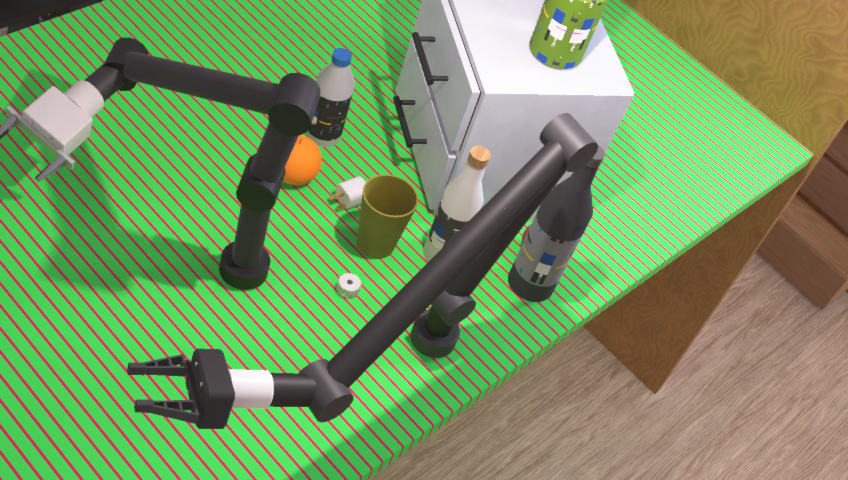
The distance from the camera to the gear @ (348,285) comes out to 1.80 m.
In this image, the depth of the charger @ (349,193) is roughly 1.90 m.
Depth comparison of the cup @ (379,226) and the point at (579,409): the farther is the point at (579,409).
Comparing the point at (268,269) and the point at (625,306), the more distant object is the point at (625,306).
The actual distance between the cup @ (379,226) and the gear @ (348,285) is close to 0.10 m.
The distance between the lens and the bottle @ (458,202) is 1.78 m.
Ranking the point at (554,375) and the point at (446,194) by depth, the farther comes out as the point at (554,375).
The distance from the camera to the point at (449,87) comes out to 1.84 m.
